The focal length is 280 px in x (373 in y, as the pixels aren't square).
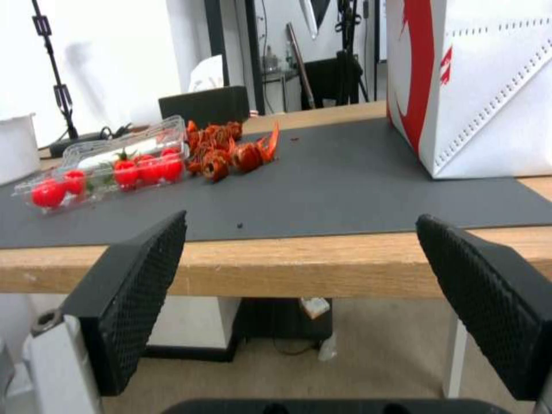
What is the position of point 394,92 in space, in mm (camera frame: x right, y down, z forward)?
(159, -118, 378)

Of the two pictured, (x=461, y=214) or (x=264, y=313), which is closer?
(x=461, y=214)

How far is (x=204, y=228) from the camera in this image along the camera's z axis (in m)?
0.257

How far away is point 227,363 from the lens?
116.8cm

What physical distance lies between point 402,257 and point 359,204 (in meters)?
0.073

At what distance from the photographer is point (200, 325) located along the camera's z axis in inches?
46.43

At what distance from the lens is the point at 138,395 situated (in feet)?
3.638

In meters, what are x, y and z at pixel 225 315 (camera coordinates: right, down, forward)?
(-0.223, 0.345, 1.188)

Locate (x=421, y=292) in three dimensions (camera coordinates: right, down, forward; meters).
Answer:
(0.094, 0.041, 0.182)

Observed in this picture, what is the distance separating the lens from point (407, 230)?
0.206m

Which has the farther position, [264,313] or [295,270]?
[264,313]

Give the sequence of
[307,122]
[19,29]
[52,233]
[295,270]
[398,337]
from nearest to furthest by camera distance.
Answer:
[295,270]
[52,233]
[307,122]
[19,29]
[398,337]

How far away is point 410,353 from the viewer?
1.092m

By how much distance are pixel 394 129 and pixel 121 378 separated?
18.60 inches

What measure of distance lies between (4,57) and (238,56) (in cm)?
80.1

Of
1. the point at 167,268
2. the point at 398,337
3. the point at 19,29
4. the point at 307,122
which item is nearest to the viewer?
the point at 167,268

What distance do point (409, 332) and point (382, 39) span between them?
1.946 meters

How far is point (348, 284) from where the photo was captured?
19.1 cm

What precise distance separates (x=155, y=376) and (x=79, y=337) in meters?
1.308

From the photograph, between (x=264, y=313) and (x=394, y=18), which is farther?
(x=264, y=313)

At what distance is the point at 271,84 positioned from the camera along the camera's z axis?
1.858 metres

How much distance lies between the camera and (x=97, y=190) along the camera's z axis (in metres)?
0.377

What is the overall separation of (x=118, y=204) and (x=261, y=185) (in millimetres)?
183
